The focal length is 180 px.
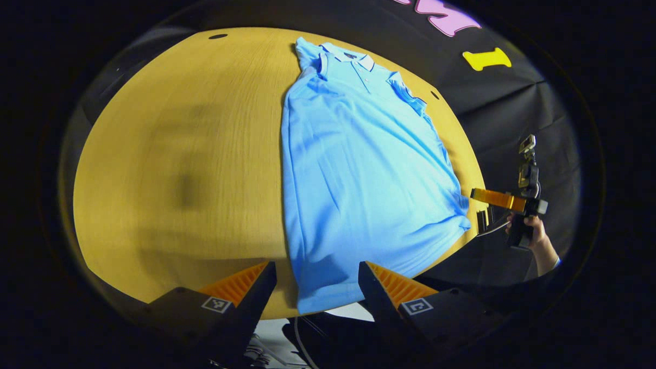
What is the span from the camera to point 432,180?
28.8 centimetres

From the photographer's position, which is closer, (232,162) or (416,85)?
(232,162)

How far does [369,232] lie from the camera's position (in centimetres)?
19.6

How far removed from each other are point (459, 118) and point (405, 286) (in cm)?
103.9

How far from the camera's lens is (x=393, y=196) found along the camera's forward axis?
0.755 feet

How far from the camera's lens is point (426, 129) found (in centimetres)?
34.8

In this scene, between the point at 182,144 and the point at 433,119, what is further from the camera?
the point at 433,119

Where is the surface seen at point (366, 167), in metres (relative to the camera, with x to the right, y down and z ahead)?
(0.050, -0.025, 0.223)

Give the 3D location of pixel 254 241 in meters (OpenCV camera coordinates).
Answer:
(-0.068, 0.059, 0.142)

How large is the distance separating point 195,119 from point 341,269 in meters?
0.256

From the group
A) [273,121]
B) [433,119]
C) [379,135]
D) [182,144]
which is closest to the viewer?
[182,144]

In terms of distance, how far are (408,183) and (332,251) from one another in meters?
0.167

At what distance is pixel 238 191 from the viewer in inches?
5.88

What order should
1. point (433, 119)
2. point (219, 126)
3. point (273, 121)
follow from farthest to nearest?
point (433, 119) → point (273, 121) → point (219, 126)

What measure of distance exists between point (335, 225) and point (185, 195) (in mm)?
157

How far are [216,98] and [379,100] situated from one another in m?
0.293

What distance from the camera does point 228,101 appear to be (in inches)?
6.71

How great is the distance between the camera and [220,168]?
0.482ft

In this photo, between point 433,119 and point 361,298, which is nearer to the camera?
point 361,298

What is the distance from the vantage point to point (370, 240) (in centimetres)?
19.3

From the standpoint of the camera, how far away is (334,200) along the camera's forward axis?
0.189 m

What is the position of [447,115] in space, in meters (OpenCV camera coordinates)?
(0.492, -0.320, 0.532)

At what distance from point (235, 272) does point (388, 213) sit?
0.194m
